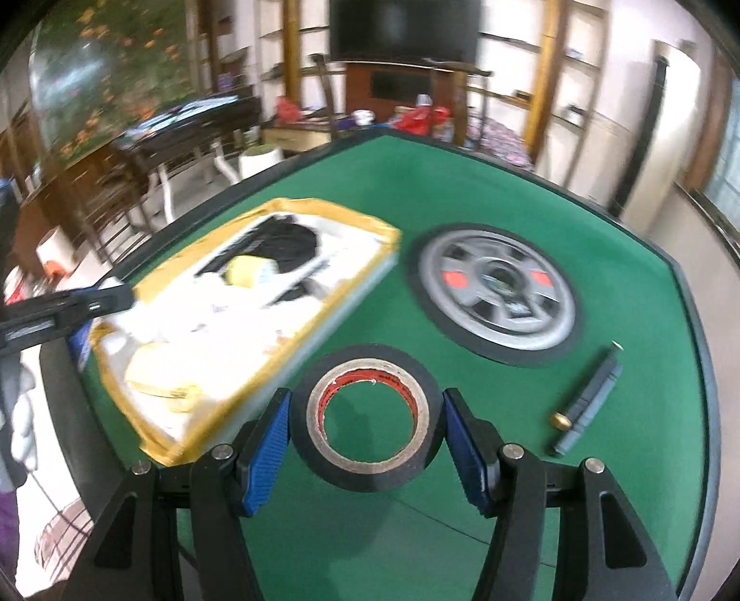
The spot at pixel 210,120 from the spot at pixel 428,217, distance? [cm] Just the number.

160.2

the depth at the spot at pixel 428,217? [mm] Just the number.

397

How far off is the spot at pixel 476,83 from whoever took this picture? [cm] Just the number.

157.4

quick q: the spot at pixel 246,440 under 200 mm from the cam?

Yes

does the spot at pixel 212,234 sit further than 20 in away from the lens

No

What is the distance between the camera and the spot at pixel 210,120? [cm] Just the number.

126.1

